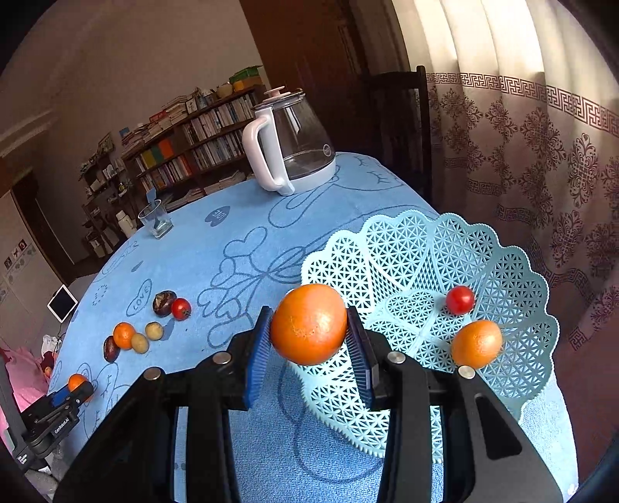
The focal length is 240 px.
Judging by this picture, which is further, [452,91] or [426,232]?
[452,91]

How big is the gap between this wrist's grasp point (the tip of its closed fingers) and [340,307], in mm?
28

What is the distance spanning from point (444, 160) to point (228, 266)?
42.29 inches

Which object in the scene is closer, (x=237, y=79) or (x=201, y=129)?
(x=237, y=79)

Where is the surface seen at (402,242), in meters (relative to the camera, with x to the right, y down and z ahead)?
(0.097, -0.011, 0.228)

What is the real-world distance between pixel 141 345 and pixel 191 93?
83.21 inches

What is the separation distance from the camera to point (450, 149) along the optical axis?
843 millimetres

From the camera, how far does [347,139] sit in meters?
1.848

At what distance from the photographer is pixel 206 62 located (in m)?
1.375

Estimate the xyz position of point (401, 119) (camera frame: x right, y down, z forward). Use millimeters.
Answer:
(488, -692, 1019)

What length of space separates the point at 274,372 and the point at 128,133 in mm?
2736

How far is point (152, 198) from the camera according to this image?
44.3 centimetres

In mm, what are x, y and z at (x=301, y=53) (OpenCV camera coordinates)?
(-42, -1593, 1400)

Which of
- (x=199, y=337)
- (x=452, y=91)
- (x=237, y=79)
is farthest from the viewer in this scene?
(x=237, y=79)

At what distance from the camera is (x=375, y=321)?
0.202 meters

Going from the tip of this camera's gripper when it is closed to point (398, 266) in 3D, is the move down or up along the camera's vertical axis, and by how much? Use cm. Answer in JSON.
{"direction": "up", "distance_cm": 2.3}

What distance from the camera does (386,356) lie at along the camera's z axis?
7.6cm

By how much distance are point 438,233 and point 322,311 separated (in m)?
0.173

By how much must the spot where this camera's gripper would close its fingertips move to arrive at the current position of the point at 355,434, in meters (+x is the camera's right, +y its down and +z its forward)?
(0.025, 0.062, -0.030)

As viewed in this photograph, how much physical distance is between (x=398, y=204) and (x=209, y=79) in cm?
202.8

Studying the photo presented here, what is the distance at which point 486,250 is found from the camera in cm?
18.0

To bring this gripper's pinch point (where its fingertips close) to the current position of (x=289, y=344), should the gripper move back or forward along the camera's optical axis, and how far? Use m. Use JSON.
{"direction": "back", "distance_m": 0.031}

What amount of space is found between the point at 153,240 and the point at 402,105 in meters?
1.215

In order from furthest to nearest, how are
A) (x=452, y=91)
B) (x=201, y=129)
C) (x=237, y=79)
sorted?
(x=201, y=129) → (x=237, y=79) → (x=452, y=91)

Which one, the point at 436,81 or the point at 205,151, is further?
the point at 205,151

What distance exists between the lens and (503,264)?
16.3 centimetres

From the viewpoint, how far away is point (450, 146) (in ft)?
2.741
